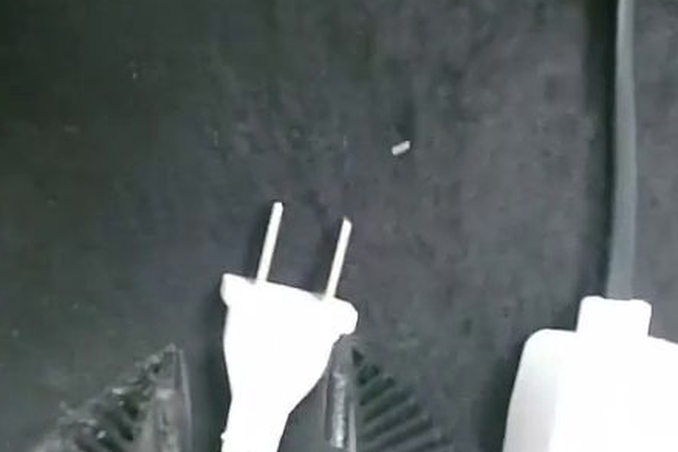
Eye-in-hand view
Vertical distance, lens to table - 4.9 inches.
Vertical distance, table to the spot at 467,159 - 0.0 inches.
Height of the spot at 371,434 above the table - 1.3 inches.
